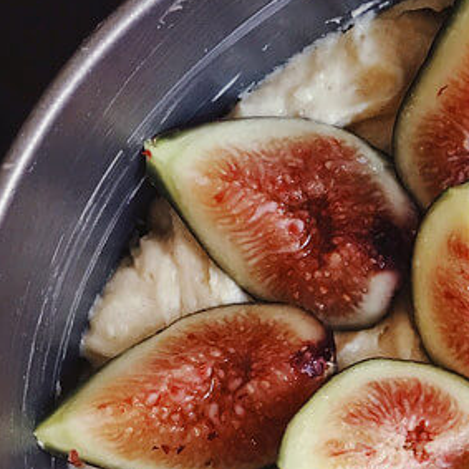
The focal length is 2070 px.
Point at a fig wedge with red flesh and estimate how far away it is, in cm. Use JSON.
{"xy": [196, 395], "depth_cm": 35.2}
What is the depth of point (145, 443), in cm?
35.0
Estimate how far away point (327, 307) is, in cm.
35.8
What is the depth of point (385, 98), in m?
0.36
